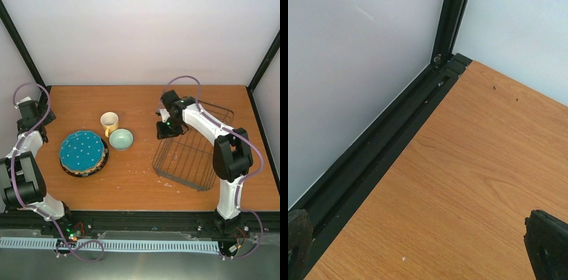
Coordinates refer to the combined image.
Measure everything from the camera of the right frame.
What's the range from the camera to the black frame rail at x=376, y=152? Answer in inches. 11.9 in
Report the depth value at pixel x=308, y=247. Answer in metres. 0.090 m
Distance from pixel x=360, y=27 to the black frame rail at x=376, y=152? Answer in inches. 6.0 in
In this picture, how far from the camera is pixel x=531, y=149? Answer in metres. 0.326 m
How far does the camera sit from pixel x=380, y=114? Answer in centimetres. 36.5 cm
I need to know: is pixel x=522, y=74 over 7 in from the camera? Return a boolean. true
